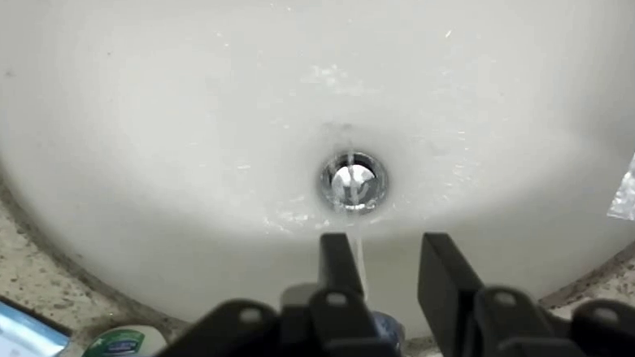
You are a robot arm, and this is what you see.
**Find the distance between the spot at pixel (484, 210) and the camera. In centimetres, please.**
40.4 centimetres.

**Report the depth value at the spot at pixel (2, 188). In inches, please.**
13.5 inches.

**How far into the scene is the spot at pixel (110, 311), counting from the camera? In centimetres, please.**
36.5 centimetres.

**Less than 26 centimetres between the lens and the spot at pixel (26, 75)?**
Nope.

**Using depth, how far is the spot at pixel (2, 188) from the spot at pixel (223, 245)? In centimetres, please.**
14.4 centimetres.

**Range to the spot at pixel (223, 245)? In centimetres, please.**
40.7 centimetres.

